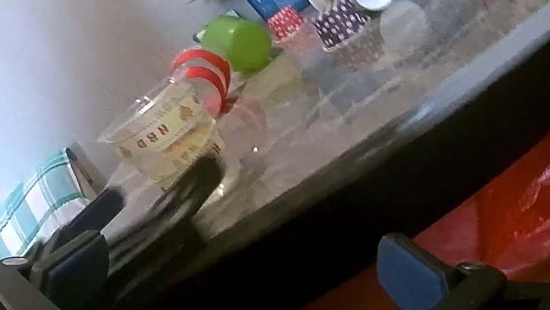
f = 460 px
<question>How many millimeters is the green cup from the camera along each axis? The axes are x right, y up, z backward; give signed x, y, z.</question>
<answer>(-3, 96, -496)</answer>
